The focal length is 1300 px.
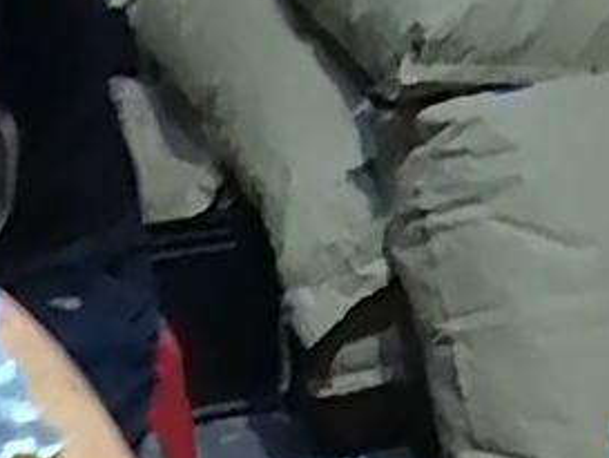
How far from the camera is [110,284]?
1.038 metres

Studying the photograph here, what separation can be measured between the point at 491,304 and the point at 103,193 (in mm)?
575

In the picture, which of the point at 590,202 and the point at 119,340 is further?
the point at 590,202

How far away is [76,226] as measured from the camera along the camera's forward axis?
3.300 ft

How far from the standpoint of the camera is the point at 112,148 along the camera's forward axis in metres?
1.052

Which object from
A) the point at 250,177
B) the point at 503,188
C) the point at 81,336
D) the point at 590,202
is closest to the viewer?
the point at 81,336

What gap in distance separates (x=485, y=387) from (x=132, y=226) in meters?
0.472

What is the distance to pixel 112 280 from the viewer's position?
1.049 meters

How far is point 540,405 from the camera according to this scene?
4.624 feet

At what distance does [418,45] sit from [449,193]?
0.166 meters

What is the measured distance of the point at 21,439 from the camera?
464 mm

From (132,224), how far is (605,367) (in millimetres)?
730

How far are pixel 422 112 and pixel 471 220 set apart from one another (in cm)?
13.4

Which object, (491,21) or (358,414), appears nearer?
(491,21)

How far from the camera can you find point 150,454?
1171 millimetres

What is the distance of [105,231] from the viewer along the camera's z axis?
41.10 inches

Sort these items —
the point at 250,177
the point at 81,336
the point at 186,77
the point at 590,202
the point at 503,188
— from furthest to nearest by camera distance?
the point at 186,77 → the point at 250,177 → the point at 590,202 → the point at 503,188 → the point at 81,336

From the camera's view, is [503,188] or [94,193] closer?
[94,193]

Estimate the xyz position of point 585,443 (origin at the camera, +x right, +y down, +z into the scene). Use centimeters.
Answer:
(29.1, 22.1, 137.3)

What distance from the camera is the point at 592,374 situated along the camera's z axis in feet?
5.201

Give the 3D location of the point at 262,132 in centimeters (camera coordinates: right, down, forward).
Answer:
(-5.3, -11.9, 161.0)

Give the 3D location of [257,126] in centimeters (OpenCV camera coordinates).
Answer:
(-5.8, -12.8, 161.2)

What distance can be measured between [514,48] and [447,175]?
0.159 meters
